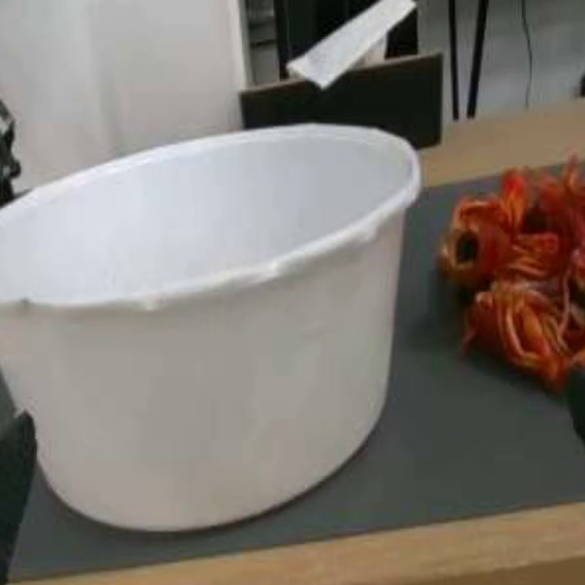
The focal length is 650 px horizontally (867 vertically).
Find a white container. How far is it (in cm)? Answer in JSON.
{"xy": [187, 300], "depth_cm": 22.4}
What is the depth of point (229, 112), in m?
0.838
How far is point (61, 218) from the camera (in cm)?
38.3
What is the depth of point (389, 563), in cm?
24.6
